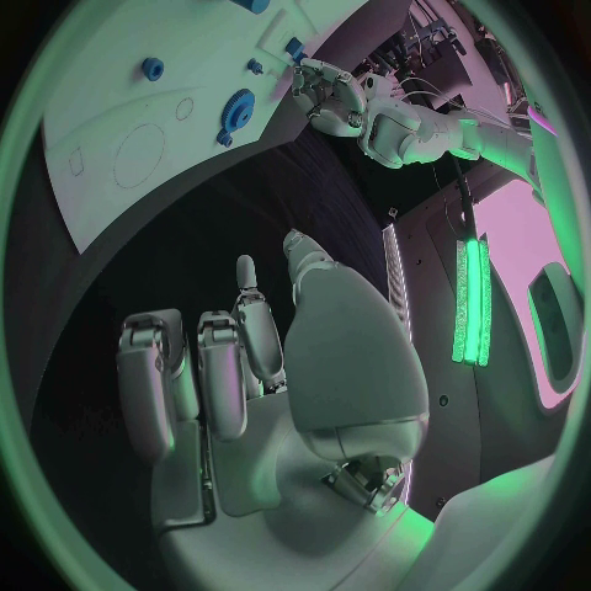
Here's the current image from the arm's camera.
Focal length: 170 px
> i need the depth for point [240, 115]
I'd estimate 0.191 meters.
